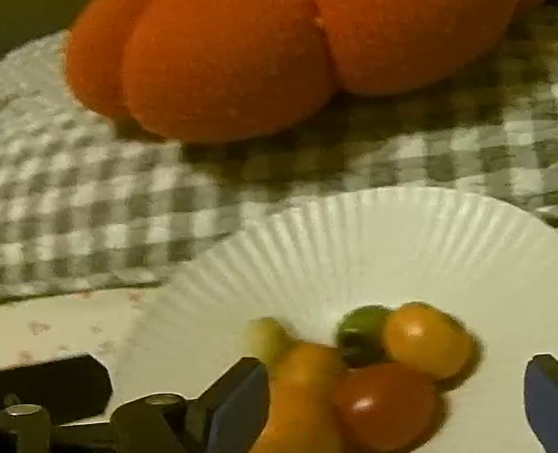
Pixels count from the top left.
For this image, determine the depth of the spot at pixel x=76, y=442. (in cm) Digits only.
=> 8.8
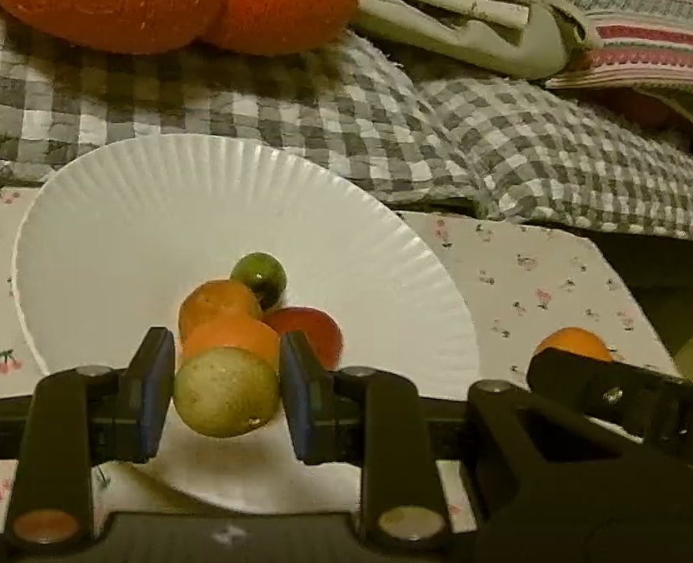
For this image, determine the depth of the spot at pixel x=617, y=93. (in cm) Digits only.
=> 67.3
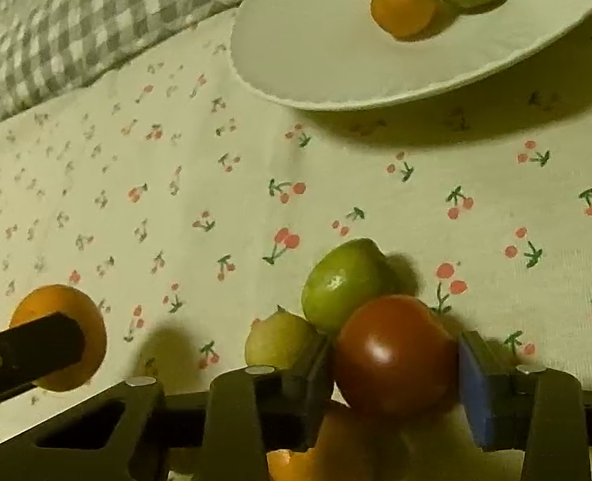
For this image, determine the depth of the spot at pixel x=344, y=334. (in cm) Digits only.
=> 14.0
